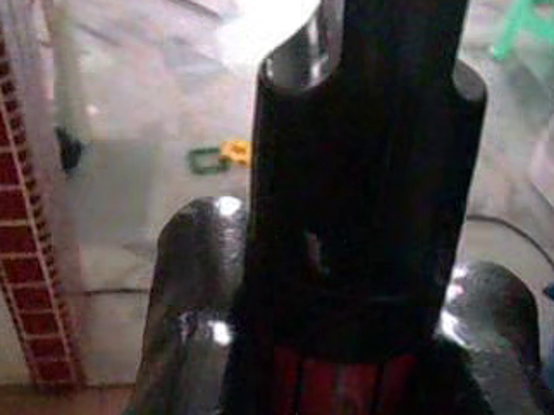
So how far away from us is the surface at (x=537, y=219) in this picture, in centimetres?
131.4 centimeters

Please report the distance between the lens and the surface at (x=283, y=367). (Unit: centimetres)
7.9 centimeters

Out of the surface at (x=324, y=408) and the surface at (x=4, y=376), which is closer in?
the surface at (x=324, y=408)

